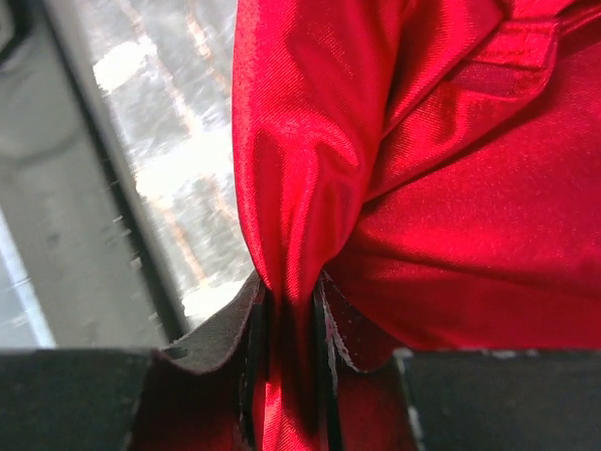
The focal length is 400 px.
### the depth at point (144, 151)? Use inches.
7.3 inches.

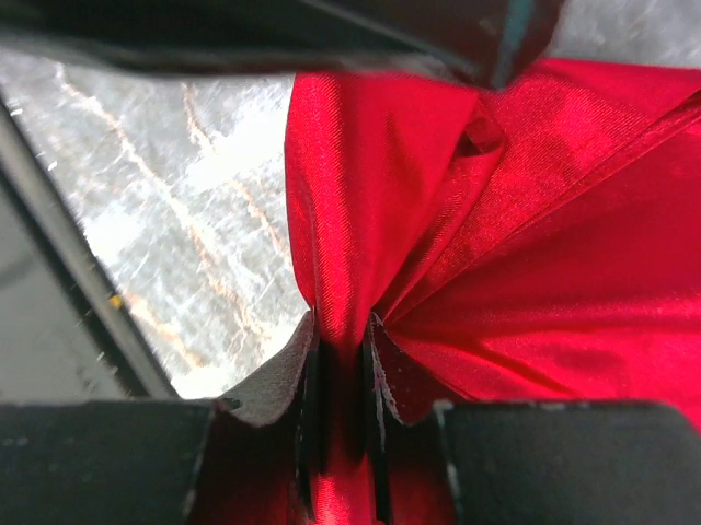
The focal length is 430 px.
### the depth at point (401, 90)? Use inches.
5.1 inches.

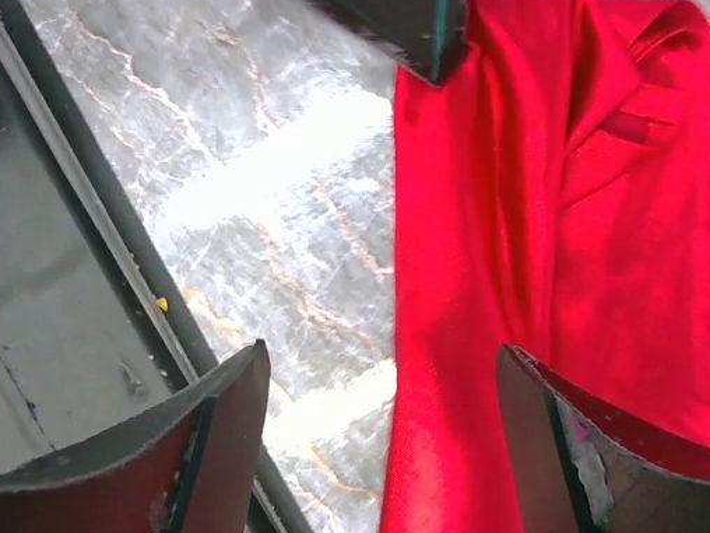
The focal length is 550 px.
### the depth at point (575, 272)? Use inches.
7.3 inches.

